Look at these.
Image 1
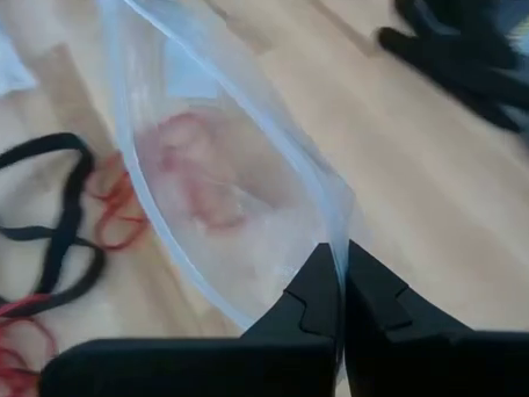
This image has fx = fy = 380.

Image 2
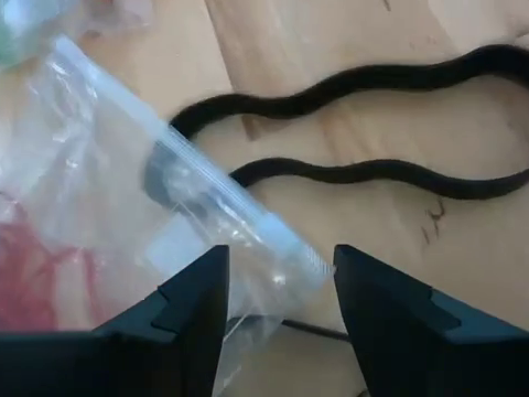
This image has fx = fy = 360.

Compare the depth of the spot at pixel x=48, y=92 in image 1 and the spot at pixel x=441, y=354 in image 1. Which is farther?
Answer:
The spot at pixel x=48, y=92 in image 1
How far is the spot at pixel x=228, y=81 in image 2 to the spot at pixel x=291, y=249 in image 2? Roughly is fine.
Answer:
~8 centimeters
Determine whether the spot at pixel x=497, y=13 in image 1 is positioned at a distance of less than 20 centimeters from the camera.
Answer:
No
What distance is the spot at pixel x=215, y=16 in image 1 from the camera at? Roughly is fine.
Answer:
~36 centimeters
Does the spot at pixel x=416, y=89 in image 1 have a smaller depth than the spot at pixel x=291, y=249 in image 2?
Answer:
No
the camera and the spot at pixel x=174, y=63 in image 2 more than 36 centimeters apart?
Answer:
No
